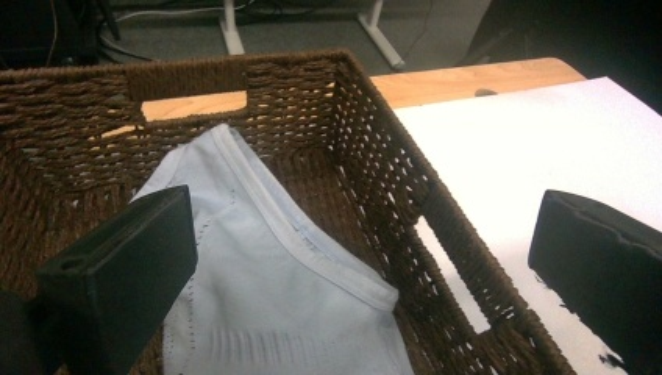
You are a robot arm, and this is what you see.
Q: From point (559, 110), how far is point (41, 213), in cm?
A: Roughly 63.3 centimeters
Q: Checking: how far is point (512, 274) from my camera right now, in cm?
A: Roughly 31.5 centimeters
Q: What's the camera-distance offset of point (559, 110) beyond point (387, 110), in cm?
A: Roughly 26.2 centimeters
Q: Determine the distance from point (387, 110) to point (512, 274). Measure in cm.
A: Roughly 20.2 centimeters
